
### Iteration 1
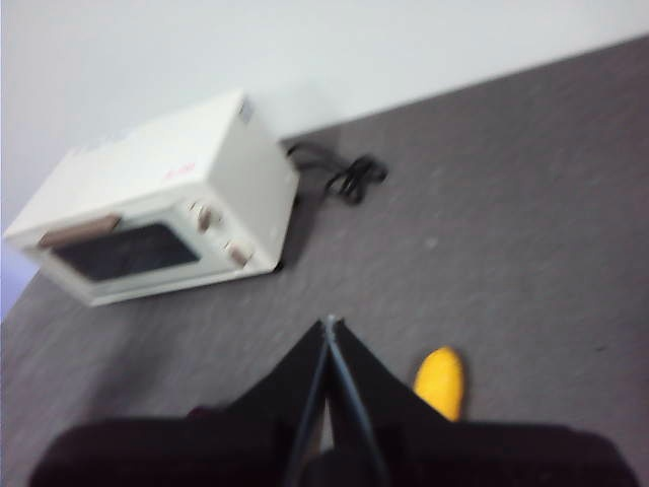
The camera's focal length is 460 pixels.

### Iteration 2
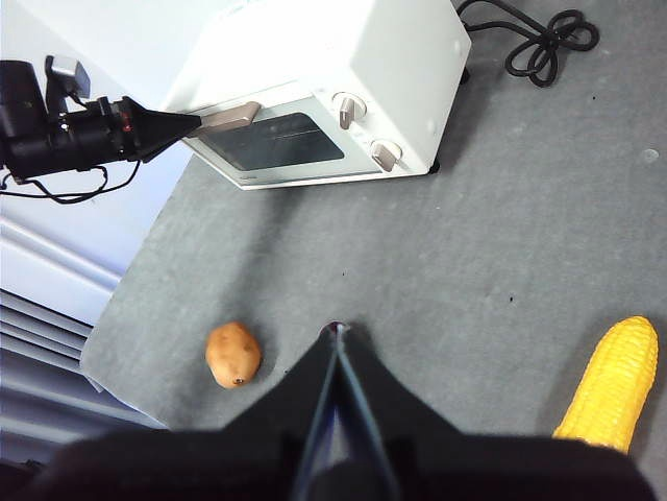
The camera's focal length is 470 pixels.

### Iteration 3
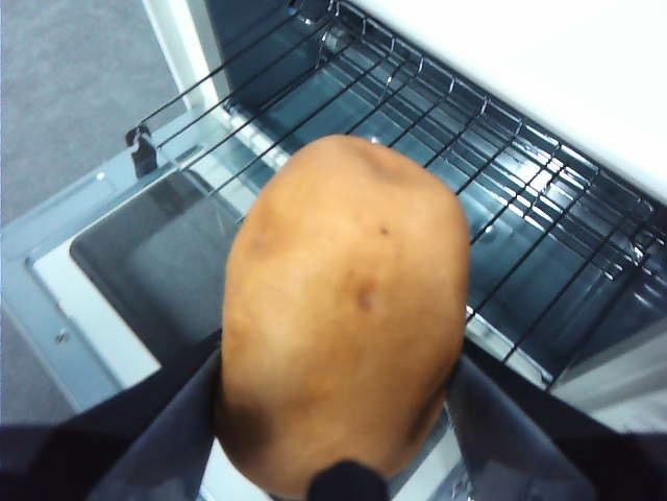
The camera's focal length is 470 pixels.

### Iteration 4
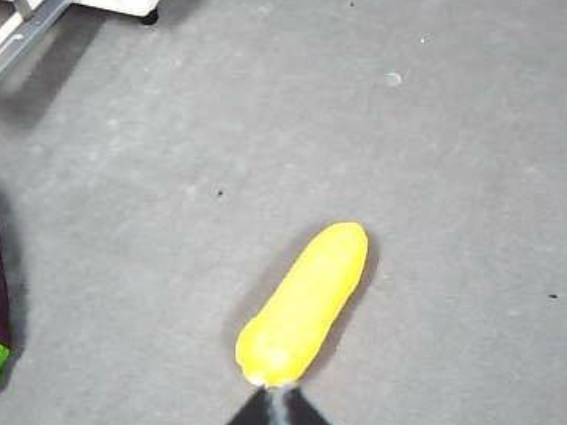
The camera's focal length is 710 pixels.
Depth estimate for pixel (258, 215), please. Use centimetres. That's 52.3 cm.
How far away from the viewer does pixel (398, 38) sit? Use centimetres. That's 62.7 cm.
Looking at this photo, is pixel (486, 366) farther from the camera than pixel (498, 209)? no
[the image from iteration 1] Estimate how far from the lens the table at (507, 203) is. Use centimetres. The depth is 58.0 cm.
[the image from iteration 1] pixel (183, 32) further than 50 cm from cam yes
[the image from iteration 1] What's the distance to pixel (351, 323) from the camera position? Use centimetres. Looks like 55.6 cm.
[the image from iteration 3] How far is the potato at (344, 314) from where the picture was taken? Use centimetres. Approximately 8.9 cm.
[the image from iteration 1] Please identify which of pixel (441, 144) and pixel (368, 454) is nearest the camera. Pixel (368, 454), it seems.
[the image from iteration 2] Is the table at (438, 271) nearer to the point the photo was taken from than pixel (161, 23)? yes
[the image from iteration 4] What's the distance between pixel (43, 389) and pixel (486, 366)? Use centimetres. 28.5 cm or so.
